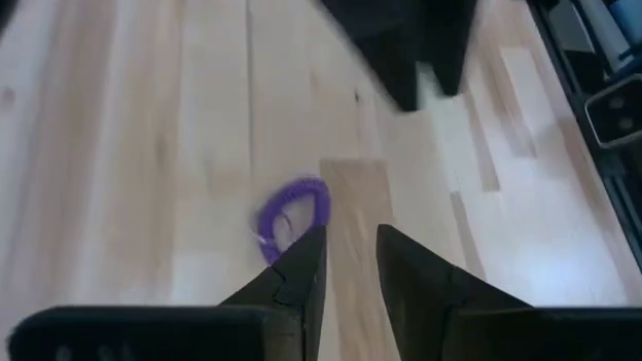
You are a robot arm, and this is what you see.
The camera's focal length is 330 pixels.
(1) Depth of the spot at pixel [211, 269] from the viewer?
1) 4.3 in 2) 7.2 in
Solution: 2
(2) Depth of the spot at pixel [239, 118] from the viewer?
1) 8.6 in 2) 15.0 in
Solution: 1
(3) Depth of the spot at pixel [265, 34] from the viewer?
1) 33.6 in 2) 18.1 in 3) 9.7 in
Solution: 3
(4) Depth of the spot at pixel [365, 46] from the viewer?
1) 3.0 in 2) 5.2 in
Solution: 2
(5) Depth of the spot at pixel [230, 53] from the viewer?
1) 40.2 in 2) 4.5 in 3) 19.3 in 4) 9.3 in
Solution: 4
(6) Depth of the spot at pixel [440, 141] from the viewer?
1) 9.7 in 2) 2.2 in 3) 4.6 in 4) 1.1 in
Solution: 1
